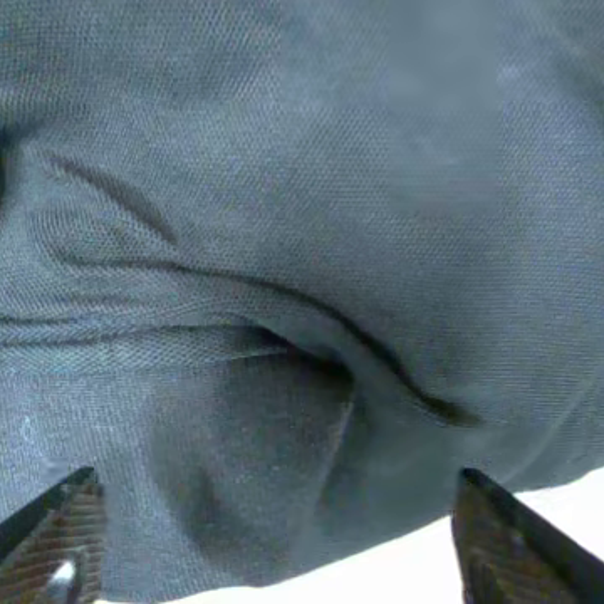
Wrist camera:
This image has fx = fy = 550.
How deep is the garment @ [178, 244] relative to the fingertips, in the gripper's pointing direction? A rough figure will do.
41 millimetres.
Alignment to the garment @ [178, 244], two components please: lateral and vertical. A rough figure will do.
22 millimetres left / 32 millimetres up.
